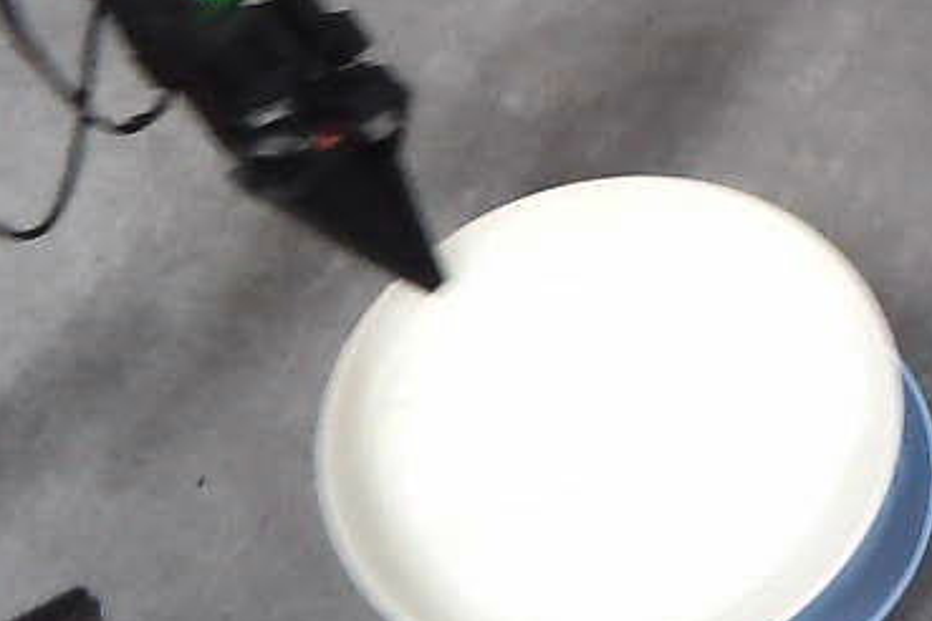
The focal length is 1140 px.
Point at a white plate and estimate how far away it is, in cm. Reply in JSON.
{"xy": [604, 455], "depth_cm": 38.8}
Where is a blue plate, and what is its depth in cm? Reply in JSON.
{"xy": [849, 607], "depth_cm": 40.6}
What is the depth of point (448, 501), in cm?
39.1
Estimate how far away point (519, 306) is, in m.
0.41
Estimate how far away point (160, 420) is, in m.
0.56
